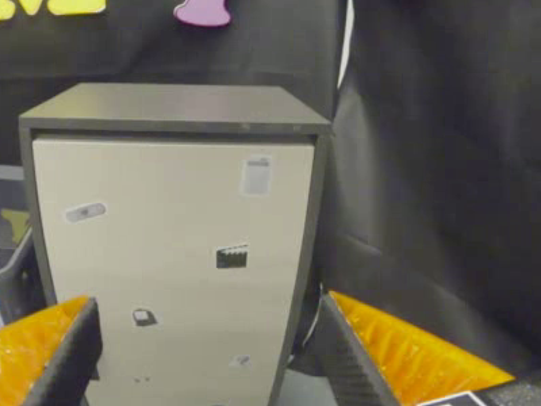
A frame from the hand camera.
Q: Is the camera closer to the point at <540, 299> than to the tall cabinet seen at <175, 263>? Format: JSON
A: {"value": false}
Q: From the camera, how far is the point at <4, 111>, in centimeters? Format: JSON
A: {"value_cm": 50.3}
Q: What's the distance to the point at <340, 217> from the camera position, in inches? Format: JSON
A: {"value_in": 27.9}
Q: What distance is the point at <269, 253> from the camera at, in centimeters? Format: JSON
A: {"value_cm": 26.7}
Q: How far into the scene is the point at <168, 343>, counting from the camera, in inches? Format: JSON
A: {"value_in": 11.1}
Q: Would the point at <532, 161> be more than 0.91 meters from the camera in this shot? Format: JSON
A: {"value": false}
